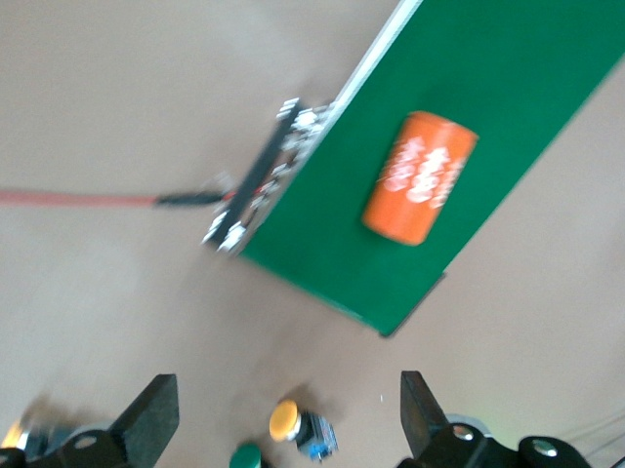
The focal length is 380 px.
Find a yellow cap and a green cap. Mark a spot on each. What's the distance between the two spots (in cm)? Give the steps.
Yellow cap: pixel (285, 418), depth ≈ 39.9 cm
Green cap: pixel (247, 454), depth ≈ 42.9 cm
Gap across the image ≈ 7.3 cm
Depth gap = 42.9 - 39.9 = 3.0 cm
Distance = √(gap across the image² + depth gap²) = √(7.3² + 3.0²) = 7.9 cm
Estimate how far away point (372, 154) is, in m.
0.268
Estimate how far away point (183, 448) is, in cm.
43.4
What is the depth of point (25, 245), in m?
0.324
